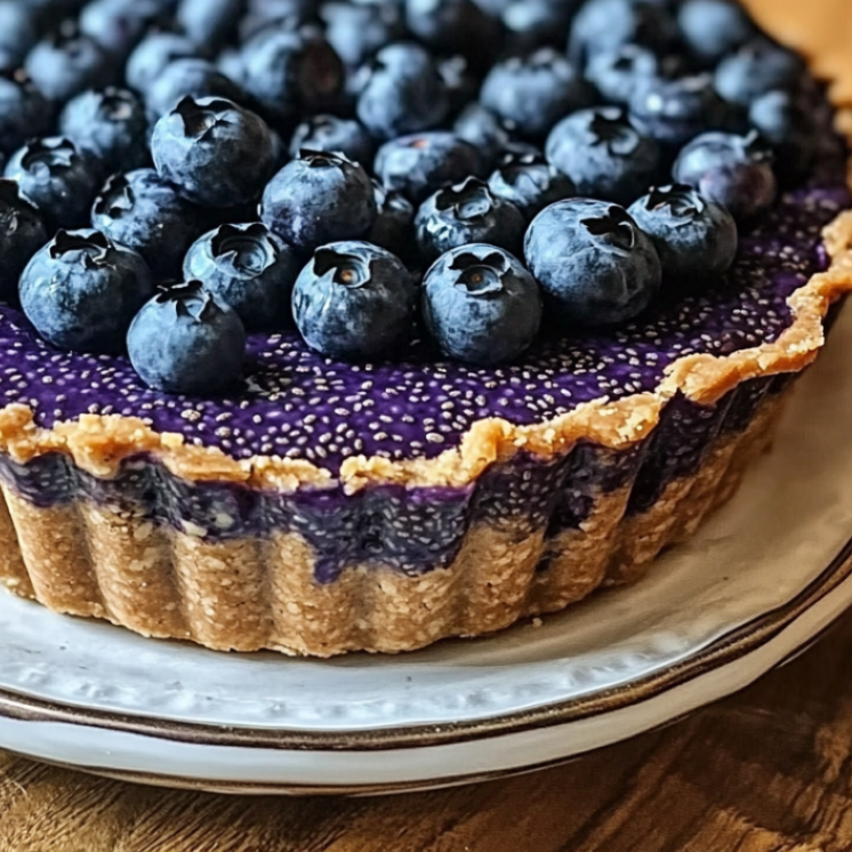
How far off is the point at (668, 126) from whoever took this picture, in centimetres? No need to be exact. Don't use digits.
thirty-one centimetres
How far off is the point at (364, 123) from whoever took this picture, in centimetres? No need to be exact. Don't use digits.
thirty centimetres
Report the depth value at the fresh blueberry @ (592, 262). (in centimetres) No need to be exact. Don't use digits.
twenty-seven centimetres
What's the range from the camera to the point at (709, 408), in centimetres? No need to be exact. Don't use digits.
twenty-seven centimetres
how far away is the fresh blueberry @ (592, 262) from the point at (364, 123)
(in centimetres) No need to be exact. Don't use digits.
five centimetres
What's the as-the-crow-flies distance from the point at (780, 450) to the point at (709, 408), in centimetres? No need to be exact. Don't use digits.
three centimetres
